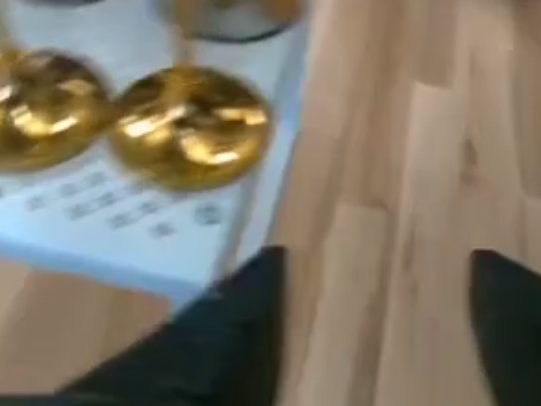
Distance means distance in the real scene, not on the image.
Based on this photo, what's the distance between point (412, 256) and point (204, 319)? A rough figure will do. 35 cm
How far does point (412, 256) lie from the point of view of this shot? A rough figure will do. 41 cm
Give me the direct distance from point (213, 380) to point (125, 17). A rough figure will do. 27 cm
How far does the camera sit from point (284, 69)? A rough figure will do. 29 cm
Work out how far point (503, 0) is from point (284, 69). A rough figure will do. 42 cm
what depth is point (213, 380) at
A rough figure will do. 6 cm
